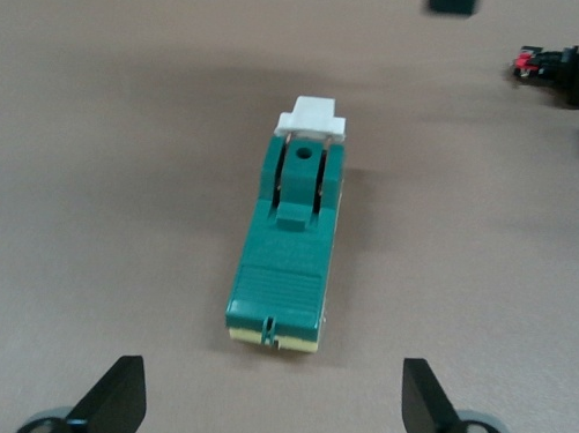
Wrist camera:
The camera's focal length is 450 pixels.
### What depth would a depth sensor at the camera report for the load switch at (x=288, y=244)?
Roughly 224 mm.

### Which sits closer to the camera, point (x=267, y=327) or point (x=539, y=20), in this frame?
Point (x=267, y=327).

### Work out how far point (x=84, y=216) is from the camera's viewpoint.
Roughly 273 mm.

